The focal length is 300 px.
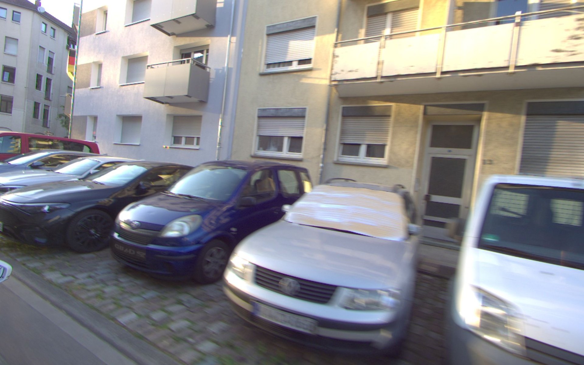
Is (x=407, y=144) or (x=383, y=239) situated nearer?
(x=383, y=239)

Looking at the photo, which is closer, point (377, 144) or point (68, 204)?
point (68, 204)

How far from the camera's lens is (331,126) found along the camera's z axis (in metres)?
9.11

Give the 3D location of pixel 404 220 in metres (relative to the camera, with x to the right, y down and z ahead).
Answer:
(1.27, 0.33, 3.42)

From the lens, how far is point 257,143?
10698 millimetres

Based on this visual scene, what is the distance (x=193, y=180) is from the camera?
192 inches

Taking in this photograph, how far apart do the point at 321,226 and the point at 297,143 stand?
1193 centimetres

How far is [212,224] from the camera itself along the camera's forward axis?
3845 mm

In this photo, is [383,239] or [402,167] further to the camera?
[402,167]

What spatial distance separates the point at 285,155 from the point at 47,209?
22.3ft

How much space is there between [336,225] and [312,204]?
540mm

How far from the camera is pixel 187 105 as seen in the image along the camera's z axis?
483 inches

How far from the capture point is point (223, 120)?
1113 cm

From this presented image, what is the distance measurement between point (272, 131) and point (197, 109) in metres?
3.65

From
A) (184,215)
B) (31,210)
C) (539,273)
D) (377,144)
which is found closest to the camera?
(539,273)

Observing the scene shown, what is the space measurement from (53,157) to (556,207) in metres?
11.5

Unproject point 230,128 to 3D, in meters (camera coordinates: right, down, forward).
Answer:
(-2.35, -2.22, 11.22)

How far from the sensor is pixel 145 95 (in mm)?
12079

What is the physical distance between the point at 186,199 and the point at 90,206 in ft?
5.06

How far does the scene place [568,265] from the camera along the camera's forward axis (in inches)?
88.7

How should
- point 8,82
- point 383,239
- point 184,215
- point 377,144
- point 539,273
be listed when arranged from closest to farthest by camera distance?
point 539,273
point 383,239
point 184,215
point 377,144
point 8,82

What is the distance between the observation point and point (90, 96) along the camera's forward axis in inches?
640

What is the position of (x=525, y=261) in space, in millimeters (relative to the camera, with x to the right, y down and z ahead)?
(1841, 538, 2379)
